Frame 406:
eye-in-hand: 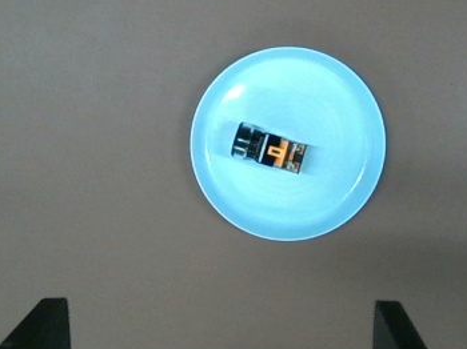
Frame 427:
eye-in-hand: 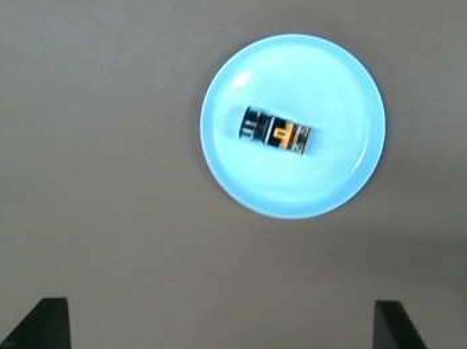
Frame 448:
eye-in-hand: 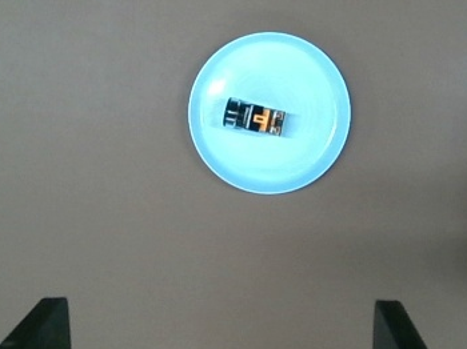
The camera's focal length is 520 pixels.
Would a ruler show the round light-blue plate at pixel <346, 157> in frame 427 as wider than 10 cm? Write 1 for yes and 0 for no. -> 1
